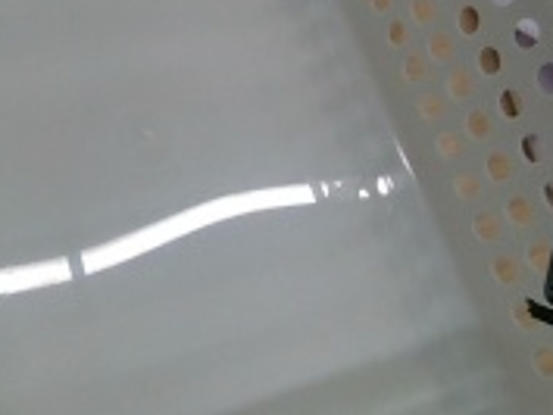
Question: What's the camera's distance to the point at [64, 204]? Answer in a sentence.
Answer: Looking through the camera, the point at [64, 204] is about 21.3 cm away.

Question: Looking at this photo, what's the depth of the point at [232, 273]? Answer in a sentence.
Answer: In this image, the depth of the point at [232, 273] is roughly 22.8 cm.

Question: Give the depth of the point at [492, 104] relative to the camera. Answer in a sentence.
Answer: The z-distance from the camera to the point at [492, 104] is 23.4 cm.

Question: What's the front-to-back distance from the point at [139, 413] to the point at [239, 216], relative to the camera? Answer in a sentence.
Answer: Along the optical axis, the point at [239, 216] is offset behind the point at [139, 413] by 3.3 cm.

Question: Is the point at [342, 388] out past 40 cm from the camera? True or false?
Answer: false

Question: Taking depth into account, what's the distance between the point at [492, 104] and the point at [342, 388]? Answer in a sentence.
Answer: The 3D distance between the point at [492, 104] and the point at [342, 388] comes to 10.4 cm.

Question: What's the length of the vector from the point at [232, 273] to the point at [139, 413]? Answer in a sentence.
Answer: Taking depth into account, the point at [232, 273] and the point at [139, 413] are 5.4 cm apart.

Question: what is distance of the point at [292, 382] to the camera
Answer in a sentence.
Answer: Relative to the camera, the point at [292, 382] sits at a depth of 22.3 cm.

